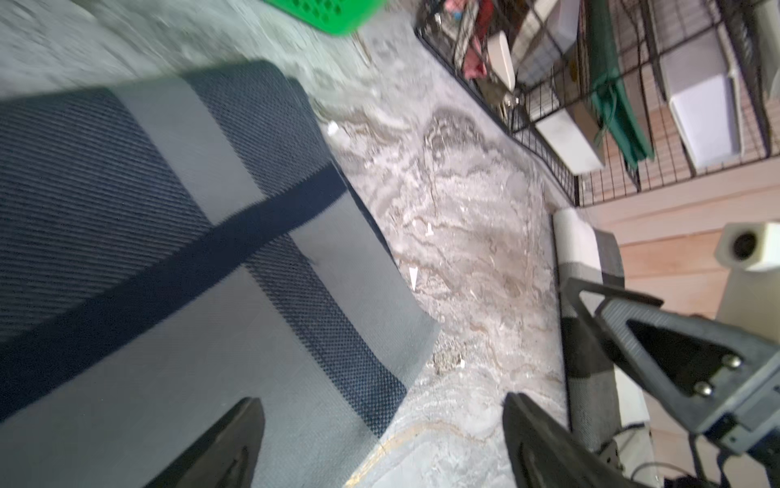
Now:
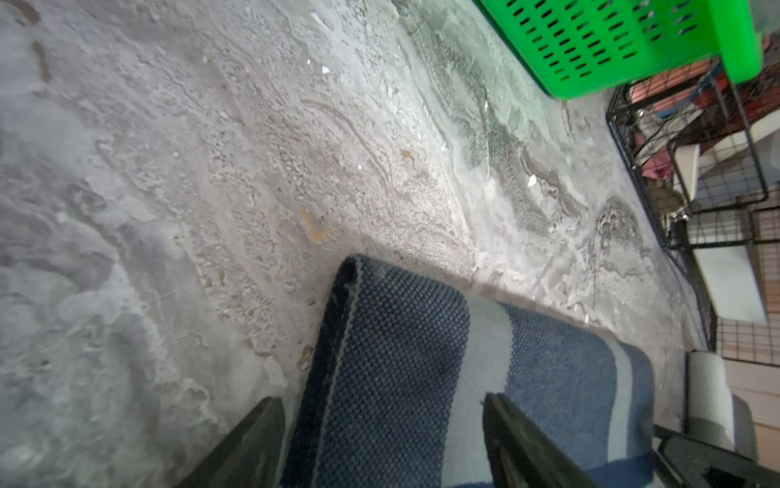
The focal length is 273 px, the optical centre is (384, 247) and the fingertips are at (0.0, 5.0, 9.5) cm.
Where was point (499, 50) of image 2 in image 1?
[251, 8]
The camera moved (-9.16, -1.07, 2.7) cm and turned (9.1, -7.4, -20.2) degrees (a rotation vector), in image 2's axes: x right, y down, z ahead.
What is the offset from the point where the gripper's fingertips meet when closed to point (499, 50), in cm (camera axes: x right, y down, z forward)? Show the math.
In image 1: (251, 8)
Lens distortion: small
Corrected for the turn = (251, 8) rotated by (-9.1, 7.4, 20.2) degrees = (373, 61)
Parallax in x = 373 - 499 = -126 px
Pixels from centre = 373 - 384 = -11 px
Depth = (focal length * move right - pixels from centre * move ahead) / parallax = (273 * (-9.16) - (-11) * 2.7) / (-126) = (-2500.68 - (-29.7)) / (-126) = -2470.98 / (-126) = 19.6 cm
Right of the camera ~ 8.3 cm
Down from the camera ~ -13.3 cm
From the fingertips = (right, down, depth) - fingertips = (8.3, -13.3, 19.6) - (0.0, 5.0, 9.5) = (8.3, -18.3, 10.1) cm
Between the fingers? no
